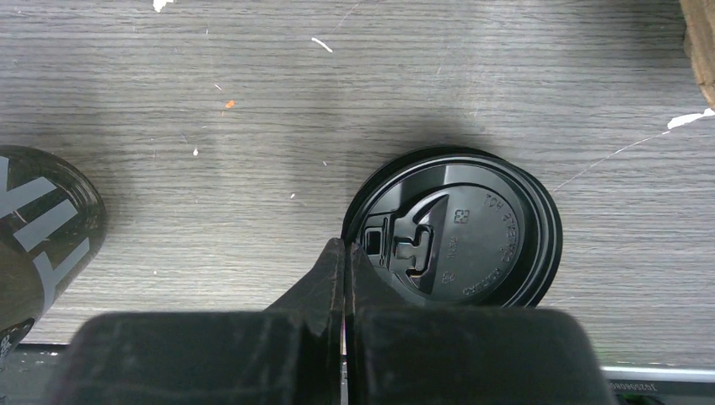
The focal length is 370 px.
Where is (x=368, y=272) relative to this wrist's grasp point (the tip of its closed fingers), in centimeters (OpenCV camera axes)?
(0.8, 0.1, -4.2)

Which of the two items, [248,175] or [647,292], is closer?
[248,175]

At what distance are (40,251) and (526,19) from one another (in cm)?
20.7

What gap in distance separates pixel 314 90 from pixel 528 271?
0.403 ft

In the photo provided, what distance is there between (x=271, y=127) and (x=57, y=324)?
0.615 ft

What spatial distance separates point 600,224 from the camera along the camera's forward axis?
0.184m

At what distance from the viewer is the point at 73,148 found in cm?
17.1

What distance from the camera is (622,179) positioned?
0.173 meters

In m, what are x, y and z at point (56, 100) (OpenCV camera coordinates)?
(-0.133, -0.048, 0.162)

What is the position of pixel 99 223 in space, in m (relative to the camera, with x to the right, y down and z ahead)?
(-0.121, 0.008, 0.173)

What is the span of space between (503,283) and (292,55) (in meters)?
0.138

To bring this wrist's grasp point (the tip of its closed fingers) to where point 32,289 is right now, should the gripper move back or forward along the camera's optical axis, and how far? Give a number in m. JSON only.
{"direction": "back", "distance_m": 0.020}

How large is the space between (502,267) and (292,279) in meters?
0.108

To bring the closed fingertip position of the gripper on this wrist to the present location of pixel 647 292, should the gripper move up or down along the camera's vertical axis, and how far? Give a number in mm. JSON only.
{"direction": "down", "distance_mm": 30}

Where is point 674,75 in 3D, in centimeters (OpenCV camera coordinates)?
(13.7, -5.6, 15.3)

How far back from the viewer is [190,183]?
0.178 m

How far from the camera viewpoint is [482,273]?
0.549 ft

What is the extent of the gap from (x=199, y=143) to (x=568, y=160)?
17.3 centimetres

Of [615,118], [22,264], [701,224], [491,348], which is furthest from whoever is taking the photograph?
[701,224]

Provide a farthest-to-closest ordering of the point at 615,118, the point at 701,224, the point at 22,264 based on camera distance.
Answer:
1. the point at 701,224
2. the point at 615,118
3. the point at 22,264

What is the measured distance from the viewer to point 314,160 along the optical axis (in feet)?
0.565

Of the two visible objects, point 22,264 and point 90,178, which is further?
point 90,178

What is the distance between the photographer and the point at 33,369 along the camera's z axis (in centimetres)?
23.7

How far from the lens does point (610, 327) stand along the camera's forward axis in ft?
0.701

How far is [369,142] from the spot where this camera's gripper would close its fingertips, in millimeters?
52

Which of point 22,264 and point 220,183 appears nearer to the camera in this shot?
point 22,264

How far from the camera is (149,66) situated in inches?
6.10
